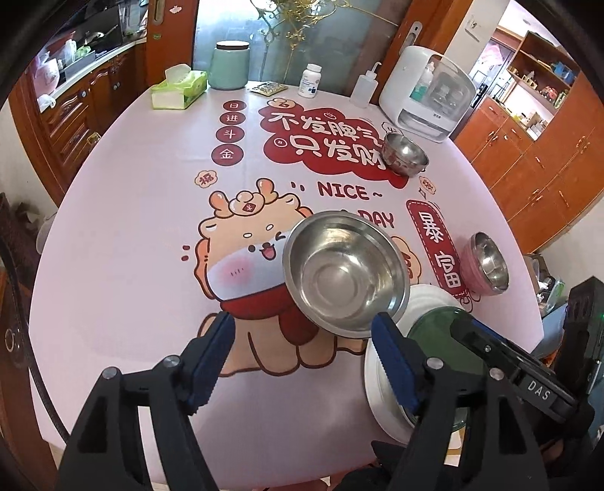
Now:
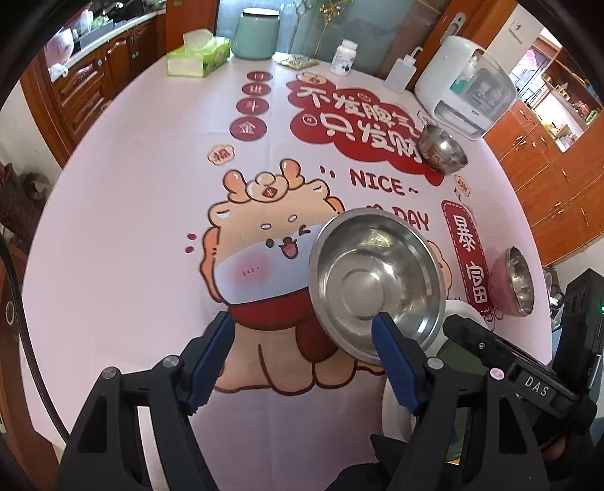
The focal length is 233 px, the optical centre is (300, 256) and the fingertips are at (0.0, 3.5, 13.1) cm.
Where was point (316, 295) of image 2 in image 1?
[293, 288]
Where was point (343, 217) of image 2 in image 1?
[308, 221]
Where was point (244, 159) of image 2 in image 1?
[225, 181]
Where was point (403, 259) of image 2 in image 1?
[369, 253]
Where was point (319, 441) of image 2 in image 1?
[310, 419]
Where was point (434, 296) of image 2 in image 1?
[400, 280]
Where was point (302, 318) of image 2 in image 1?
[283, 308]
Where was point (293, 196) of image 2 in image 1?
[268, 209]
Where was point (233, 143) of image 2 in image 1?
[215, 168]
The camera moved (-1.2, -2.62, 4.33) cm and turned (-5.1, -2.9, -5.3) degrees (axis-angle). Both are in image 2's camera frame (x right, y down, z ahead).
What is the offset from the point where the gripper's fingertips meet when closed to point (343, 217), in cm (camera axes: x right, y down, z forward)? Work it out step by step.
In image 1: (308, 221)
Lens distortion: small
With the camera's turn undone = (308, 221) rotated by (5.1, 2.9, 5.3) degrees = (324, 201)
Disparity in x = 324 − 343 = -19 px
Pixels from centre = 324 − 300 = 24 px
Depth = (focal length × move right − pixels from centre × move ahead) / disparity = (233 × (-1.2) − 24 × 4.33) / (-19) = (-279.6 − 103.92) / (-19) = -383.52 / (-19) = 20.2 cm
Right of the camera = (x − centre x) × depth / focal length = (343 − 300) × 20.2 / 233 = 3.7 cm
Down from the camera = (y − centre y) × depth / focal length = (217 − 256) × 20.2 / 233 = -3.4 cm
From the fingertips = (right, down, depth) − fingertips = (3.7, -3.4, 20.2) − (0.0, 3.5, 13.1) = (3.7, -6.9, 7.1) cm
Between the fingers? no
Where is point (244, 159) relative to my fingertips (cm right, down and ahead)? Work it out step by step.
In image 1: (225, 181)
Lens distortion: small
With the camera's turn undone = (225, 181) rotated by (5.1, 2.9, 5.3) degrees = (244, 152)
Disparity in y = 152 − 159 = -7 px, too small to triangulate
Estimated depth ≈ 27.5 cm
Right of the camera ≈ -7.2 cm
Down from the camera ≈ -12.5 cm
From the fingertips = (right, down, depth) − fingertips = (-7.2, -12.5, 27.5) − (0.0, 3.5, 13.1) = (-7.2, -16.0, 14.4) cm
Between the fingers? no
